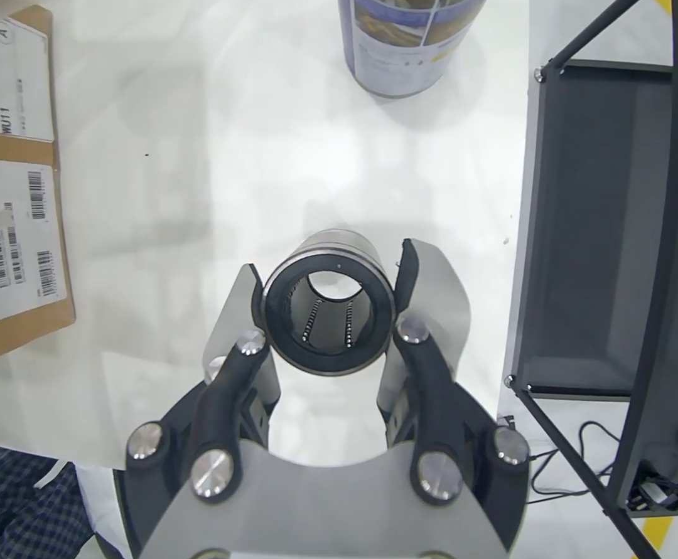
**Is the camera closer to the metal sleeve near (329,318) than to the spray can near (411,17)? (Y/N)**
N

**For this image, determine the depth of the counter near (199,135).**
7.5 in

**In this picture, how far from the camera is the spot at (570,113)?**
25.4 in

**Estimate the camera's range to the spot at (351,458).**
9.5 in

**I need to know: is the spot at (198,329) over 14 in from the camera? (Y/N)**
N

**Where along the depth axis is the spot at (255,24), counting from the camera?**
6.7 in

